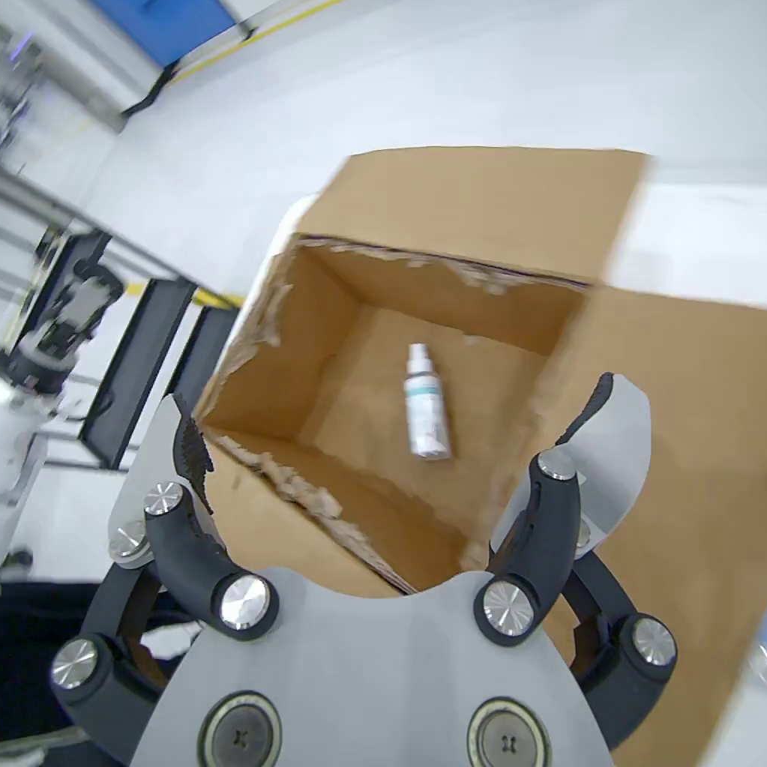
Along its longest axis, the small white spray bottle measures 5 inches.
